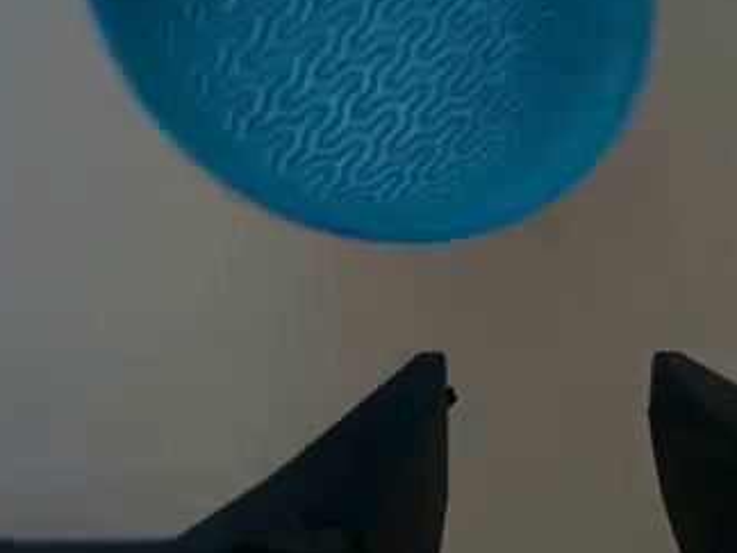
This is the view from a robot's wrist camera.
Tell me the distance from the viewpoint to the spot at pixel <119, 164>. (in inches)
From where the picture was taken, the spot at pixel <119, 164> is about 11.9 inches away.
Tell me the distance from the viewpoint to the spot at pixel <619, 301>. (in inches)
From where the picture was taken, the spot at pixel <619, 301> is about 9.3 inches away.
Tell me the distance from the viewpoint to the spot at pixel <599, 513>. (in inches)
From where the picture was taken, the spot at pixel <599, 513> is about 9.0 inches away.
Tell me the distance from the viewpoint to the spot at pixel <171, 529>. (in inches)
From where the picture was taken, the spot at pixel <171, 529> is about 10.8 inches away.
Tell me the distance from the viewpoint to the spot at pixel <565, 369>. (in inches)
From where the picture was taken, the spot at pixel <565, 369> is about 9.4 inches away.
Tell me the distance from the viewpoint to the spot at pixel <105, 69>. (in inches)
From where the picture was taken, the spot at pixel <105, 69> is about 12.3 inches away.
